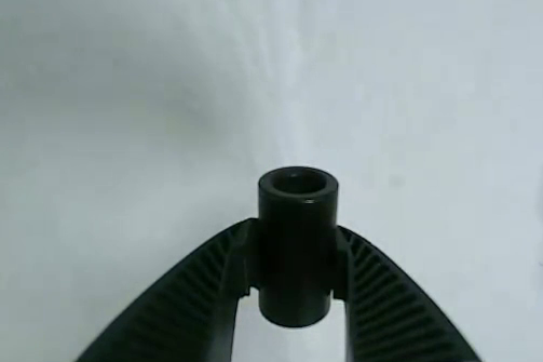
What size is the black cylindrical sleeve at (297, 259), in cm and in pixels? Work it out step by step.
Physical span: about 4.4 cm
Edges: (296, 326), (299, 168)
Span in the image = sqrt((299 - 296)^2 + (326 - 168)^2) = 158 px
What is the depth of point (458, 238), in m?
0.192
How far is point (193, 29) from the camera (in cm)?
16.7
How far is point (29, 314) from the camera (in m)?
0.195
